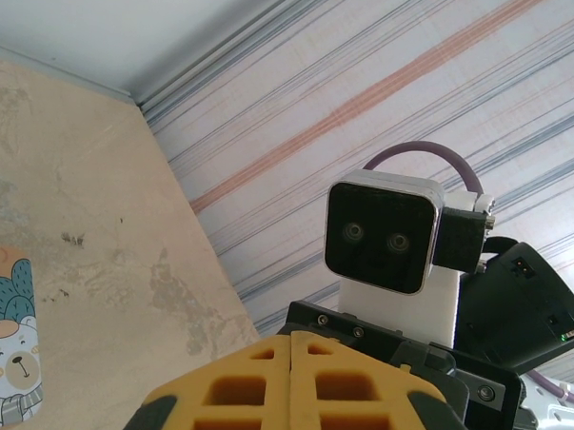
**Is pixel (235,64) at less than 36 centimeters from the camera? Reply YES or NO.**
NO

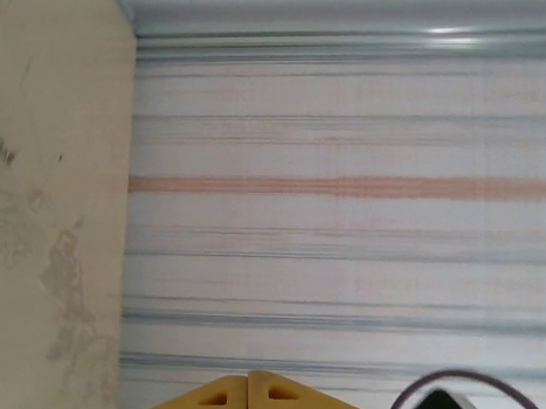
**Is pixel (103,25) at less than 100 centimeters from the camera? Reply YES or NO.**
YES

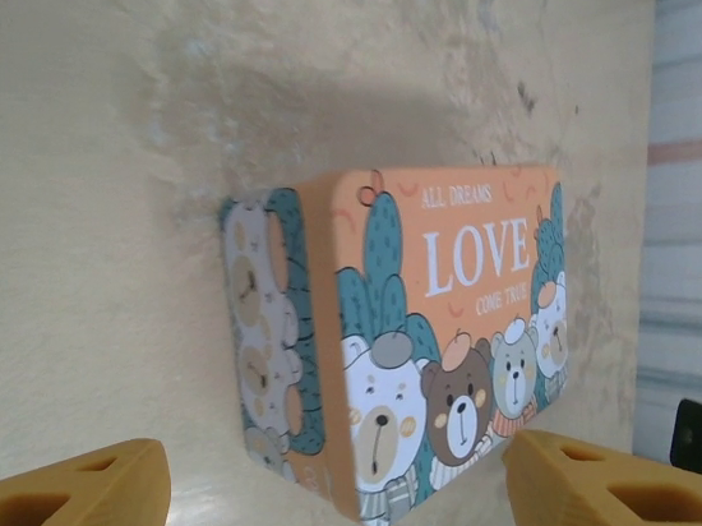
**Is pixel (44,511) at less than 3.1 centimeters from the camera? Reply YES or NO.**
NO

